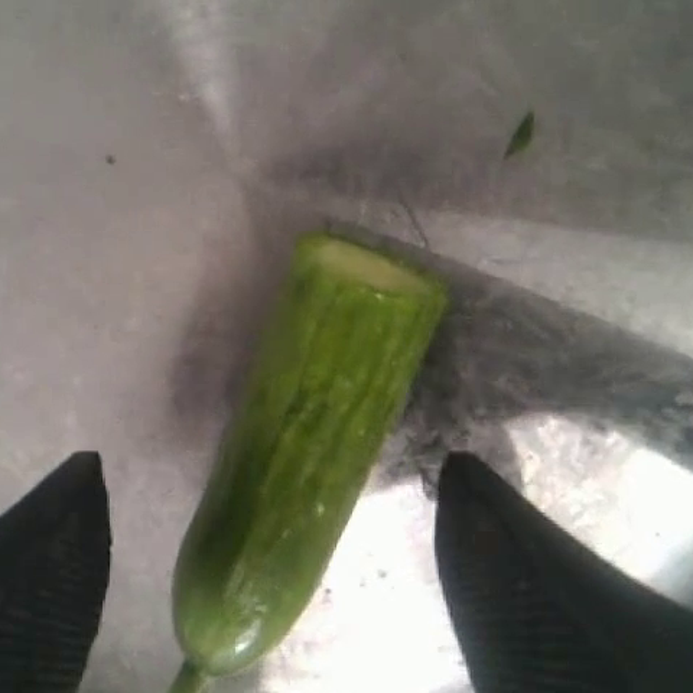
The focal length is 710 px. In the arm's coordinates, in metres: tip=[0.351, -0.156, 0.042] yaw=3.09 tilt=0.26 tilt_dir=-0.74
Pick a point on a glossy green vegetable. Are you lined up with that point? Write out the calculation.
Glossy green vegetable: at (303, 462)
Spot straight below the gripper: (274, 504)
Error right in the picture ≈ 0.006 m
Error up in the picture ≈ 0.011 m
Picture right, in the arm's axes = (cos(yaw), sin(yaw)) = (cos(3.09), sin(3.09)) = (-0.999, 0.052)
Picture up, in the arm's axes = (-sin(yaw), cos(yaw)) = (-0.052, -0.999)
Move = error right × picture right + error up × picture up = 0.006 × (-0.999, 0.052) + 0.011 × (-0.052, -0.999) = (-0.007, -0.011) m
Target = tip + move = (0.351, -0.156) + (-0.007, -0.011) = (0.344, -0.167) m
Length of the move = √((-0.007)² + (-0.011)²) = 0.013 m
Lined up (within 0.02 m)? 0.013 < 0.02, so yes
